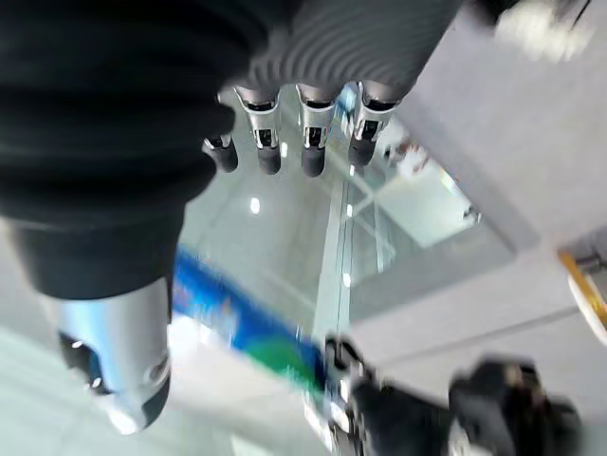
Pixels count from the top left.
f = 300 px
Operator: depth check: the surface at (444,432) vs the surface at (155,288), which is farther
Robot: The surface at (444,432).
Operator: Is the surface at (417,37) located more distant from the camera compared to the surface at (429,137)?
Robot: Nope.
Operator: Let me know the depth of the surface at (327,108). (Unit: m)
Robot: 0.161 metres.
Operator: Give me the depth of the surface at (450,85). (Unit: m)
Robot: 0.404 metres.
Operator: Compute the norm of the vector from the surface at (155,288) to the surface at (417,37). (Unit: m)
Robot: 0.106 metres.
Operator: What depth does the camera see the surface at (572,389) at in m?
Robot: 0.730 metres.
